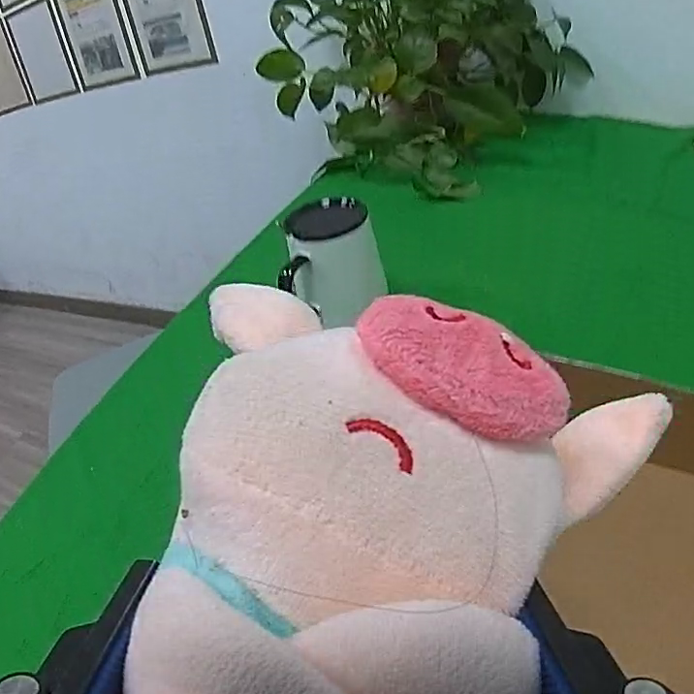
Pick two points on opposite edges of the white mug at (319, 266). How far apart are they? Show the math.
Physical size: about 8.5 cm
Edge pixels: (278, 278), (377, 251)
Apparent size = sqrt((377 - 278)^2 + (278 - 251)^2) = 103 px
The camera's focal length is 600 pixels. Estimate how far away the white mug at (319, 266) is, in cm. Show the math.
Depth = focal length * physical size / apparent size = 600 * 8.5 / 103 = 49.5 cm
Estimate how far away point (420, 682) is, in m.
0.075
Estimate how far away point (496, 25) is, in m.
0.686
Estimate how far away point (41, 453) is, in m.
1.491
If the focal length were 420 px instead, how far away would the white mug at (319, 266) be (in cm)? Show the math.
Depth = focal length * physical size / apparent size = 420 * 8.5 / 103 = 34.7 cm
